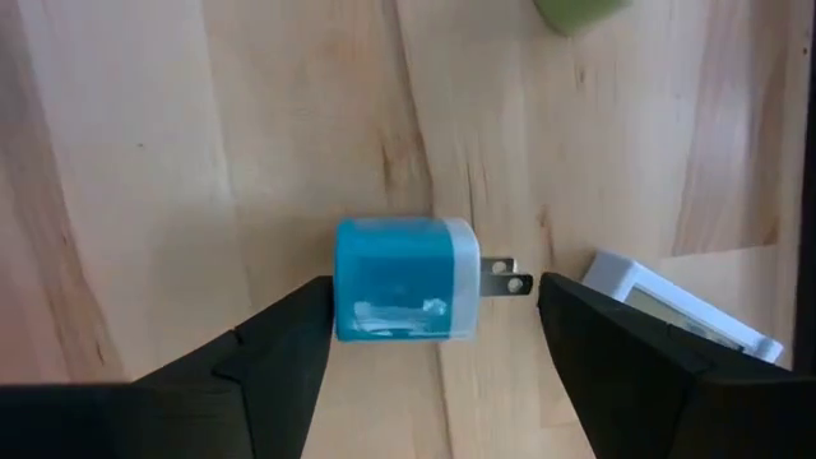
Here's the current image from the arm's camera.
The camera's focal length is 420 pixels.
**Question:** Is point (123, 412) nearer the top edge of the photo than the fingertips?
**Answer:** no

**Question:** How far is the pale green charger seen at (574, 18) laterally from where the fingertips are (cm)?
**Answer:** right: 3.7cm

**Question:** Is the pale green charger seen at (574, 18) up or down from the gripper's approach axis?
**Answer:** up

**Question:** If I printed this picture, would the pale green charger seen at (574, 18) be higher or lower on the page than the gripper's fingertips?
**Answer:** higher

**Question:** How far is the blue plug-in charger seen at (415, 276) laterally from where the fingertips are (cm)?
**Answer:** left: 0.8cm

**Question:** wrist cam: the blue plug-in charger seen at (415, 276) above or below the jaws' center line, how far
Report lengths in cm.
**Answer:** up: 0.9cm

